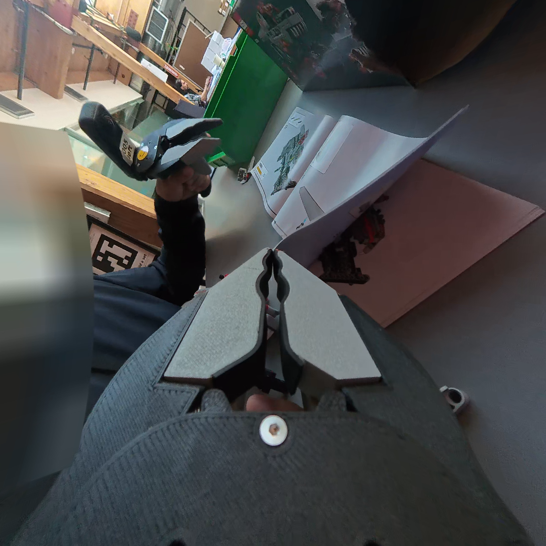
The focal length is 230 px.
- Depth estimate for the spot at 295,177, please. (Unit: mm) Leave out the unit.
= 278
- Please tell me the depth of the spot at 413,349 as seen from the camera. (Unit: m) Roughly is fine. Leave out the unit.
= 0.13
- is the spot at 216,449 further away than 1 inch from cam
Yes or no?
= Yes
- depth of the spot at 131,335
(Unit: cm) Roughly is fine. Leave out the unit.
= 37
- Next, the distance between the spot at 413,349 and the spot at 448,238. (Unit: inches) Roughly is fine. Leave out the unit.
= 3
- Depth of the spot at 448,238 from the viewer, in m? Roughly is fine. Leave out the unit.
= 0.13
